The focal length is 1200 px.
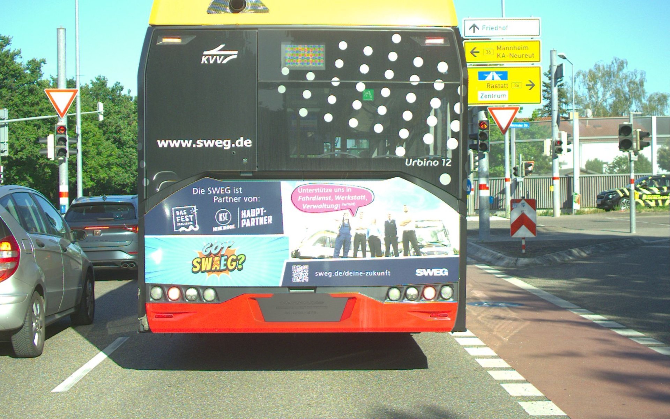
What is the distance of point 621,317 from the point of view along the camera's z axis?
46.4 feet

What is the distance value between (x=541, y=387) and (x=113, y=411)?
10.8 feet

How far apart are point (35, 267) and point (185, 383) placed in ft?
6.94

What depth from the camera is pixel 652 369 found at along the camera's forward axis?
1017 cm

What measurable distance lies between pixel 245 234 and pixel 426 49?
1958 millimetres

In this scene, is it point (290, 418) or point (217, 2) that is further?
point (217, 2)

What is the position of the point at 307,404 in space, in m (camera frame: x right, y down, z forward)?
(-0.18, 1.40, 8.47)

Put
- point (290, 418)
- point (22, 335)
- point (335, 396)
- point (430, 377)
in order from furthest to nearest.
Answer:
point (22, 335), point (430, 377), point (335, 396), point (290, 418)

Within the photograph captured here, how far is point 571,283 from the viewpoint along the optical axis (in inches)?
749

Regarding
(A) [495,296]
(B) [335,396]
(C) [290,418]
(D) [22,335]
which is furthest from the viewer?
(A) [495,296]

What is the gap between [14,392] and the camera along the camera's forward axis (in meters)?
9.03

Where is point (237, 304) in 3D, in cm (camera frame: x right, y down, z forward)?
(-72, 75, 908)

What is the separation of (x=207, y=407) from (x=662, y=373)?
3.91 m

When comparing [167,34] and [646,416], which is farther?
[167,34]

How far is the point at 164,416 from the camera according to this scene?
26.2 ft

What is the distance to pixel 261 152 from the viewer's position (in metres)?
9.04

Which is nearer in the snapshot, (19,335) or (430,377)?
(430,377)

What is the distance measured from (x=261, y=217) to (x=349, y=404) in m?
1.55

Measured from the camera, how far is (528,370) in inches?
394

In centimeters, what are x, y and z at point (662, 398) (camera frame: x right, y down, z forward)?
(241, 140, 872)

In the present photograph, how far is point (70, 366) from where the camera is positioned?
10.4 meters

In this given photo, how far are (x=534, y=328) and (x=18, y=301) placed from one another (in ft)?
18.6

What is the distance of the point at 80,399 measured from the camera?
28.8 ft
